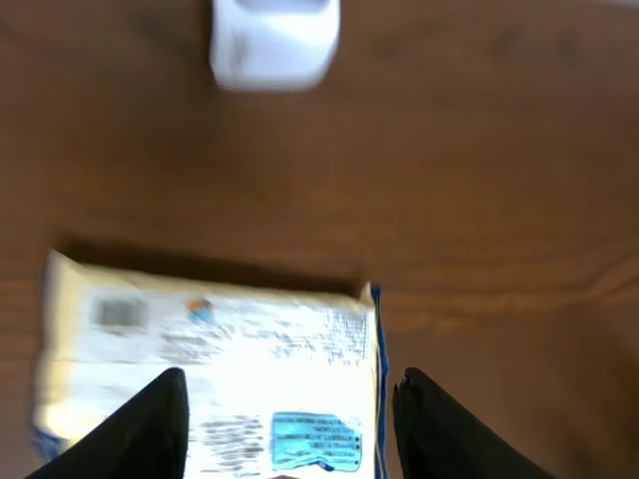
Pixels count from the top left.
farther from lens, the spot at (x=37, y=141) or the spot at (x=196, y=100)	the spot at (x=196, y=100)
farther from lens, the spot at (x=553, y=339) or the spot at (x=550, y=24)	the spot at (x=550, y=24)
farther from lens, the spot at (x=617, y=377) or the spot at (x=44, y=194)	the spot at (x=617, y=377)
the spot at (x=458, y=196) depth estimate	38.1 cm
